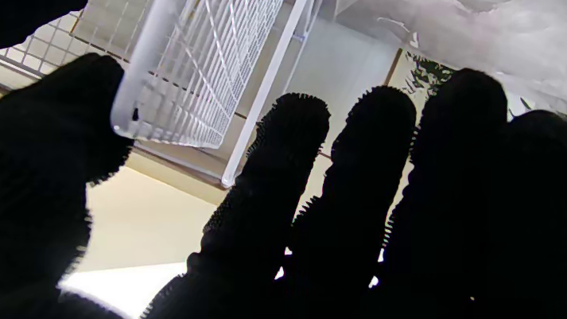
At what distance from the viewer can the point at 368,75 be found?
462mm

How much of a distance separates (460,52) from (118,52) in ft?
1.125

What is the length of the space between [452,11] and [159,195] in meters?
0.325

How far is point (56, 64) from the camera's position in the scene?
0.464 metres

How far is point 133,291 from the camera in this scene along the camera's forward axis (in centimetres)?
43.9

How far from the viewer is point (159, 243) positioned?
44.7 cm

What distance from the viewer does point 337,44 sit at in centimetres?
46.2

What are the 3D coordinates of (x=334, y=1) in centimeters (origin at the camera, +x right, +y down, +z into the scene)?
(4.6, -14.3, 39.6)

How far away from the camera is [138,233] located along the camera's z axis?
1.477 ft

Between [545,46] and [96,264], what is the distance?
1.466ft

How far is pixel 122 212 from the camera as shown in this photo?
0.455m

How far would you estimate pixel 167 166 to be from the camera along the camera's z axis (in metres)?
0.206

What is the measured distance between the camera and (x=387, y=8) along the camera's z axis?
0.367 m

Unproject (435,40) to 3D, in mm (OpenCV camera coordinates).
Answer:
(134, -105, 388)

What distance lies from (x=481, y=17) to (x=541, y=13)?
42 millimetres

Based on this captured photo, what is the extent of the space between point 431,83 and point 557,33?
182 mm

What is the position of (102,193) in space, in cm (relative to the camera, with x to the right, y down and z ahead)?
(-19.4, 3.7, 46.0)

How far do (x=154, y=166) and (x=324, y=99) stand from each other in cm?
28.4
